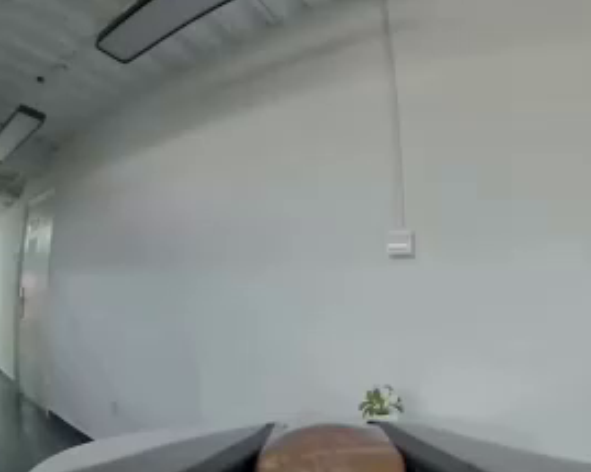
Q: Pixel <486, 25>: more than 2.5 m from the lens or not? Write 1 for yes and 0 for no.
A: 0
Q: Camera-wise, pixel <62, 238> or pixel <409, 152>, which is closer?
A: pixel <409, 152>
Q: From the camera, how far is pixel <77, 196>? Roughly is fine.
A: 2.7 m
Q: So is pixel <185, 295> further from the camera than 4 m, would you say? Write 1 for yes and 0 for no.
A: 0
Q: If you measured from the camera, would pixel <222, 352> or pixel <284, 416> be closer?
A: pixel <284, 416>
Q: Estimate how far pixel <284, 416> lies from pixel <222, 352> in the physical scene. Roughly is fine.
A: 0.4 m
